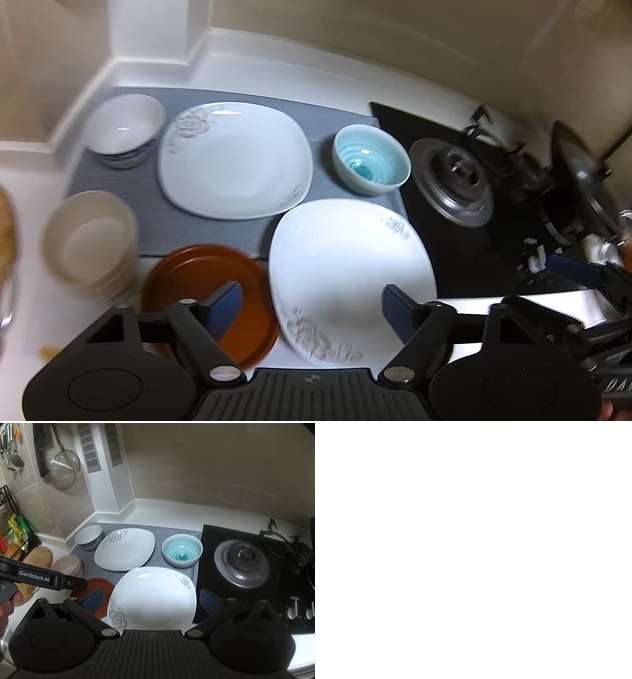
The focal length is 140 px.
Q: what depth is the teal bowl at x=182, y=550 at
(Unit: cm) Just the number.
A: 47.1
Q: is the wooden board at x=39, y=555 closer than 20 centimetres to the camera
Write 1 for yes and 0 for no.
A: 0
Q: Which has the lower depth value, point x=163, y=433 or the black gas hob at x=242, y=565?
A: black gas hob at x=242, y=565
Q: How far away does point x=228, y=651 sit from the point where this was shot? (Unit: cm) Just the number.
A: 4.1
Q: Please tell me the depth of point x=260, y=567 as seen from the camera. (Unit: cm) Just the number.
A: 37.4
